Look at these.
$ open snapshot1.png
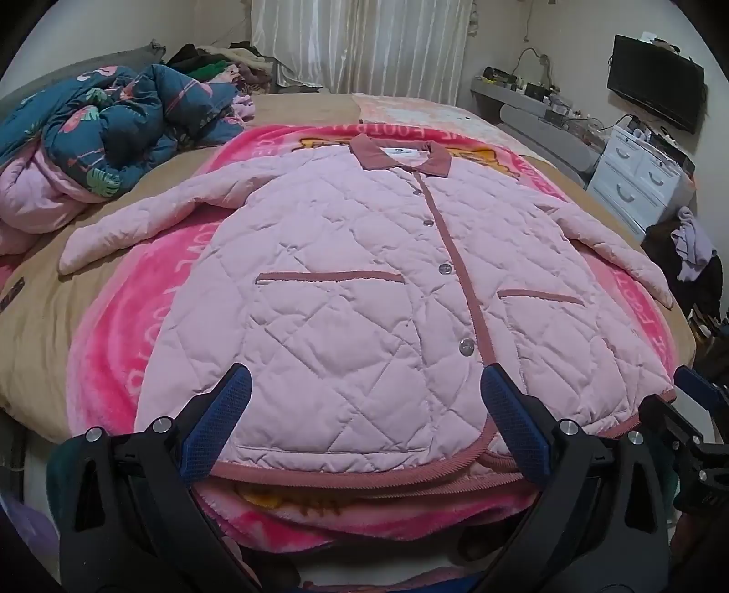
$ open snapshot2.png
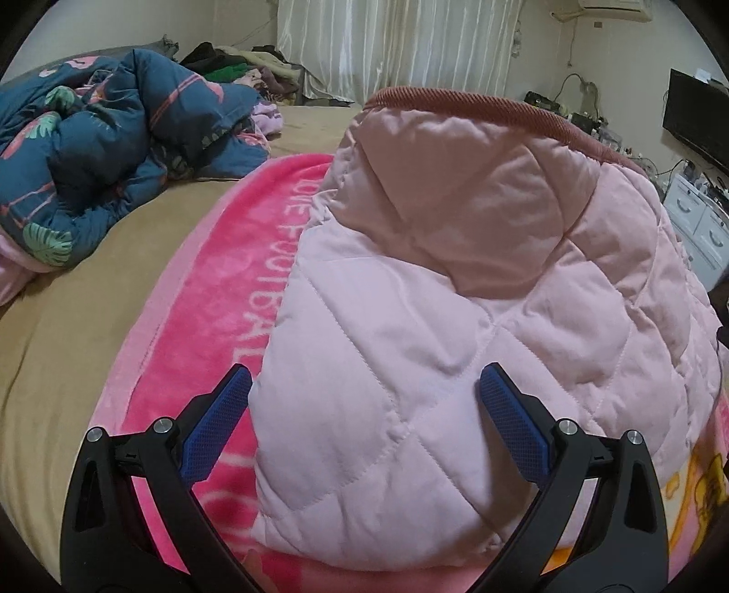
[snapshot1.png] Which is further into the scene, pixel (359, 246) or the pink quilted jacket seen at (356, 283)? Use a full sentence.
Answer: Of the two, pixel (359, 246) and the pink quilted jacket seen at (356, 283), the farther is pixel (359, 246).
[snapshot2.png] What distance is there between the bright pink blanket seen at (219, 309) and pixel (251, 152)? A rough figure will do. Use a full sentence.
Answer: The 3D distance between the bright pink blanket seen at (219, 309) and pixel (251, 152) comes to 16 in.
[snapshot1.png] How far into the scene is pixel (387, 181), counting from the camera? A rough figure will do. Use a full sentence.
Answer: From the lens, pixel (387, 181) is about 18 in away.
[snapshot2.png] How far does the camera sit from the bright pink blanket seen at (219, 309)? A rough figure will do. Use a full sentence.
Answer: Measured from the camera, the bright pink blanket seen at (219, 309) is 9 in away.
